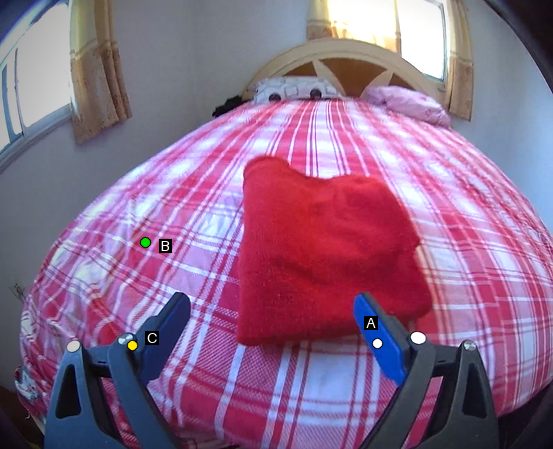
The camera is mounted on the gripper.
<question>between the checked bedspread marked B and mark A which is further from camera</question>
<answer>checked bedspread marked B</answer>
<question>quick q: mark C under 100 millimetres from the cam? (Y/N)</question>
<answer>Y</answer>
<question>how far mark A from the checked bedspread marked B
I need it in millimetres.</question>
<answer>308</answer>
